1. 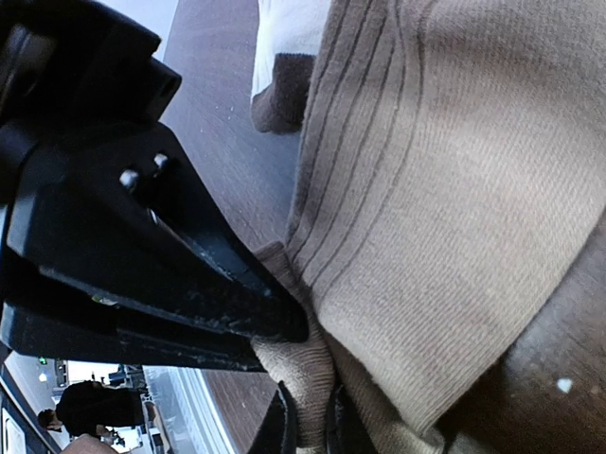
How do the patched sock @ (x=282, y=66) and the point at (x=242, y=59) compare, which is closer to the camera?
The patched sock @ (x=282, y=66)
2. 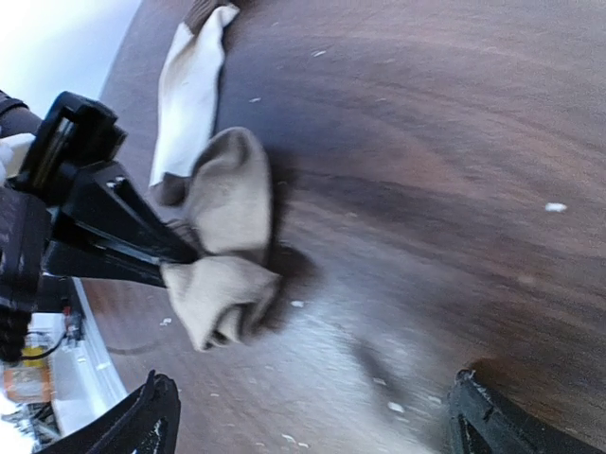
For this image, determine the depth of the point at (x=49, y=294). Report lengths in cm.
Approx. 37.1 centimeters
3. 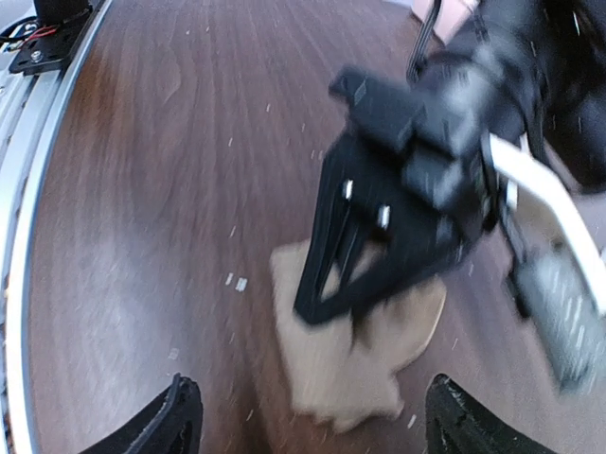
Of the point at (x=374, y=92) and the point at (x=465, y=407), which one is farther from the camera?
The point at (x=374, y=92)
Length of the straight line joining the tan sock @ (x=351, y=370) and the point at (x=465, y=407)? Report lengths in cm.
Approx. 9.7 centimeters
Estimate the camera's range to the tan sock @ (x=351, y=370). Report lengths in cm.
Approx. 15.8 centimeters
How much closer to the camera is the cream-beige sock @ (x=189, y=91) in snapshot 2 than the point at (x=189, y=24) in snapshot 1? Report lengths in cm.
6.3 centimeters
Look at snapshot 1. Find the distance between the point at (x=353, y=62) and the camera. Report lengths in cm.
Approx. 7.2 centimeters
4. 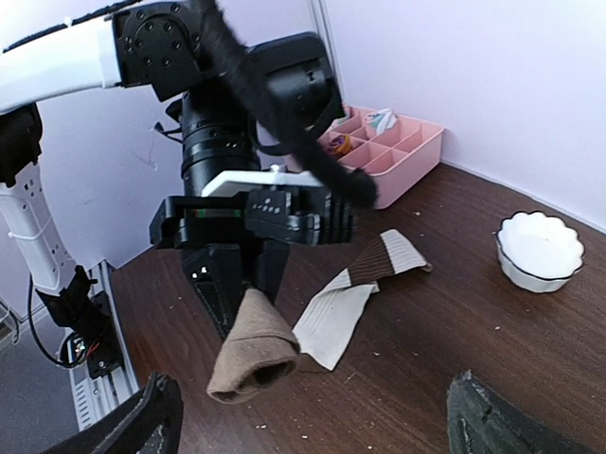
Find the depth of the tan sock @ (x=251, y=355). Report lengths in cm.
Approx. 13.4 centimeters
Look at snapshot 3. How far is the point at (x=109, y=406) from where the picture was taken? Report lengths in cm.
Approx. 11.7 centimeters
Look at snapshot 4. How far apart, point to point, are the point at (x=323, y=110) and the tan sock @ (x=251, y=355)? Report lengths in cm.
Approx. 16.2 centimeters
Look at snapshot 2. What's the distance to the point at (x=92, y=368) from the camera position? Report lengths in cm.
Approx. 33.4 centimeters
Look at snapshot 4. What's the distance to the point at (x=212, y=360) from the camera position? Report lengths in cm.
Approx. 40.1 centimeters
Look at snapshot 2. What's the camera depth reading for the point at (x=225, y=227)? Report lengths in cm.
Approx. 15.5 centimeters
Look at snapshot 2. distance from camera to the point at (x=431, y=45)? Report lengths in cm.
Approx. 11.2 centimeters
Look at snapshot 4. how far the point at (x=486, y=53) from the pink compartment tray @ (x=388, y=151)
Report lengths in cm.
Approx. 26.8 centimeters
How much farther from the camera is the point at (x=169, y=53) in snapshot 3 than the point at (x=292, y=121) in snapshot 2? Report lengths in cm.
9.6 centimeters
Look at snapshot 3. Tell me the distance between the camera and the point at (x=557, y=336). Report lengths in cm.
Approx. 7.6 centimeters
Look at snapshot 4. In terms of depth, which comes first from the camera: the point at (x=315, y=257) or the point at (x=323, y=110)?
The point at (x=323, y=110)
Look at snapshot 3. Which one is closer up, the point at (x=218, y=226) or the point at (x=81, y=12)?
The point at (x=218, y=226)
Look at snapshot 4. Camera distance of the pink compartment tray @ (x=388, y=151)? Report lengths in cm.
Approx. 58.8 centimeters
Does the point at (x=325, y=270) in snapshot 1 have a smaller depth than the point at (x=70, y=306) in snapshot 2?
Yes
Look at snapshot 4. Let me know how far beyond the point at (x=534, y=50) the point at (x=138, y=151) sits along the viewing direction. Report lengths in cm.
Approx. 22.3 centimeters
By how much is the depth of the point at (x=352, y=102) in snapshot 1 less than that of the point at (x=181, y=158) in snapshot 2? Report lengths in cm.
13.4 centimeters
